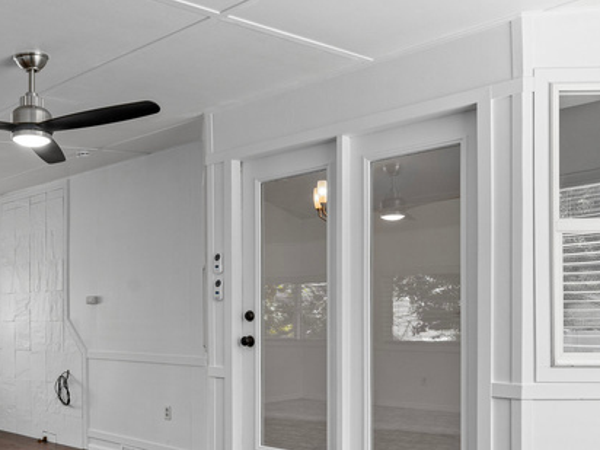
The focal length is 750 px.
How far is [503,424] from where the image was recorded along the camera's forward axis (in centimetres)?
363

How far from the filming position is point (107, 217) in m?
6.77

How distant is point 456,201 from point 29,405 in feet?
17.9

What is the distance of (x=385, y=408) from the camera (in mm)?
4116

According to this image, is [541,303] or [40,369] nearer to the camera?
[541,303]

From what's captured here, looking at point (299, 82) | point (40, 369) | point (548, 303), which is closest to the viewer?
point (548, 303)

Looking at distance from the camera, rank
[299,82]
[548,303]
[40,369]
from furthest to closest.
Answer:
1. [40,369]
2. [299,82]
3. [548,303]

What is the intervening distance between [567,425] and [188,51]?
2550mm

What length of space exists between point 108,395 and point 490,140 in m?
4.30

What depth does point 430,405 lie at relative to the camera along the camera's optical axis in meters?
3.97

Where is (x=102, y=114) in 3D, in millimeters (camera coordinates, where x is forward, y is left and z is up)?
(3695, 980, 540)

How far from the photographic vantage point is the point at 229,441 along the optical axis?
4.73 meters

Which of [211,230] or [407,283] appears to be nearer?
[407,283]

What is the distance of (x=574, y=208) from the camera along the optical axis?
3.72 m

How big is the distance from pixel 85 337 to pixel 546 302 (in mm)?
4613

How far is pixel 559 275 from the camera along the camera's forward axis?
366 centimetres

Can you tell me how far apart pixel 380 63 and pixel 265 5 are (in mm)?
1008

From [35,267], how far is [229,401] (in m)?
3.75

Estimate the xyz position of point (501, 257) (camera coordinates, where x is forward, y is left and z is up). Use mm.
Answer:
(3724, -915, -168)

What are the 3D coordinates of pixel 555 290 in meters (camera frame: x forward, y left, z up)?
(3.65, -1.13, -0.32)

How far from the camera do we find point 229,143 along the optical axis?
4.97 meters

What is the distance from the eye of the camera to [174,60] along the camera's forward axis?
4018 millimetres
